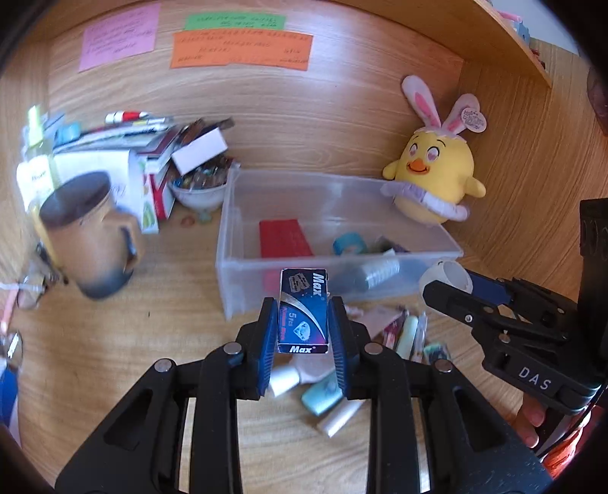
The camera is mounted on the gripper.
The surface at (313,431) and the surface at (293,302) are 117 mm apart.
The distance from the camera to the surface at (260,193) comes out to 302 mm.
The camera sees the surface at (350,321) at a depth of 97 mm.
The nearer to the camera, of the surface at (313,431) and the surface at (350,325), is the surface at (350,325).
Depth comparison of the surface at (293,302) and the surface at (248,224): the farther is the surface at (248,224).
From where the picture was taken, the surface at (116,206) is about 177 mm away.
